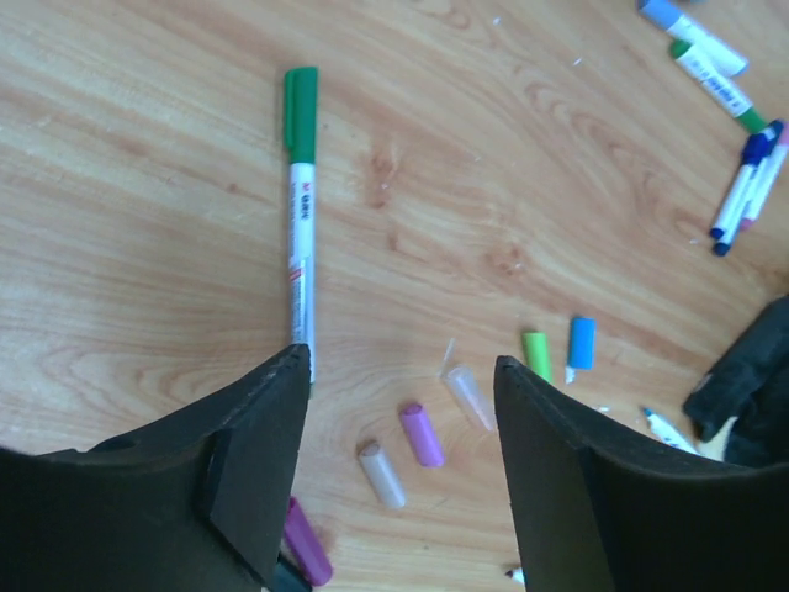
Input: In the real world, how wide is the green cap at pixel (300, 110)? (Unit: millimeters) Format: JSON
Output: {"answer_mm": 13}
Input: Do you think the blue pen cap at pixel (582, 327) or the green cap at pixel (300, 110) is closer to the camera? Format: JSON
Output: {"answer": "green cap"}
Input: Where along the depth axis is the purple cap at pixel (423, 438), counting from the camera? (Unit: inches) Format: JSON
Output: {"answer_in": 9.2}
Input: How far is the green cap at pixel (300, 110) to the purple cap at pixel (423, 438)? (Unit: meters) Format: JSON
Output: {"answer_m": 0.159}
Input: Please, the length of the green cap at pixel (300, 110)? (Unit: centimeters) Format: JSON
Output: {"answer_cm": 3.9}
